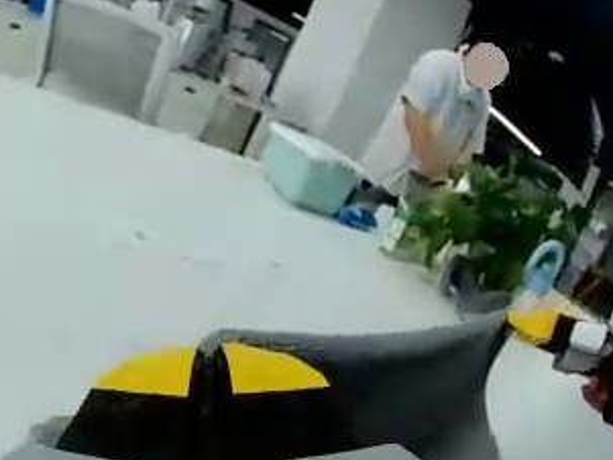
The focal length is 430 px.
Seen from the camera, which is farther off, the surface at column 326, row 13 or the surface at column 414, row 157? Use a full sentence.
Answer: Of the surface at column 326, row 13 and the surface at column 414, row 157, the one with the larger depth is the surface at column 326, row 13.
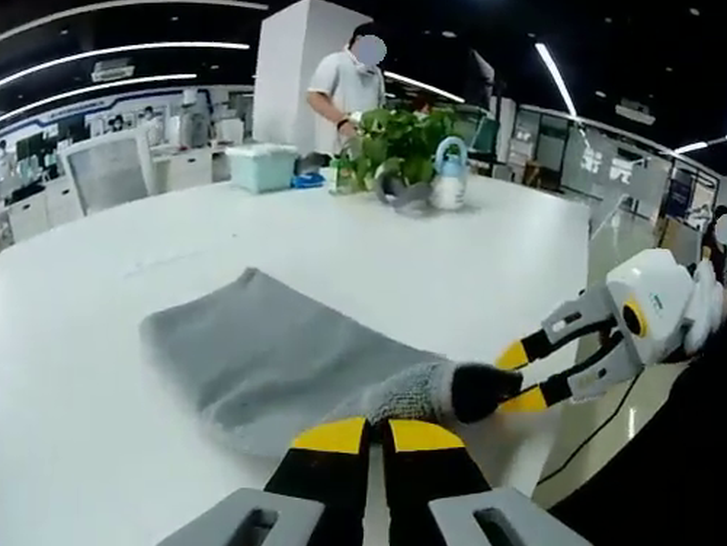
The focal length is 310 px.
Seen from the camera, which is farther off, the surface at column 444, row 267 or the surface at column 287, row 51? Use a full sentence.
Answer: Of the surface at column 444, row 267 and the surface at column 287, row 51, the one with the larger depth is the surface at column 287, row 51.
